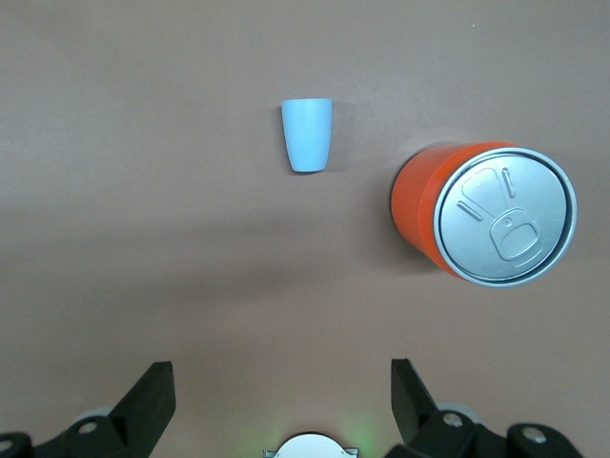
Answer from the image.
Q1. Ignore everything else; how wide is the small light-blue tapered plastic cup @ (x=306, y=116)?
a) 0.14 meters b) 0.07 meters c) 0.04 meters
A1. b)

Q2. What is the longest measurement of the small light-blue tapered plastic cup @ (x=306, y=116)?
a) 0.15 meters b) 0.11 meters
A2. b)

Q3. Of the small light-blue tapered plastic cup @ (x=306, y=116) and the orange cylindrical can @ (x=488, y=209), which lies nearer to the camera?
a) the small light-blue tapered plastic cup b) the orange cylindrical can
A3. b)

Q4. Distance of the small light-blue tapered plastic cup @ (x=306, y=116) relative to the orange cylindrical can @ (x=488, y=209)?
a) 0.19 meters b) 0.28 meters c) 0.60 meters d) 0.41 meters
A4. b)

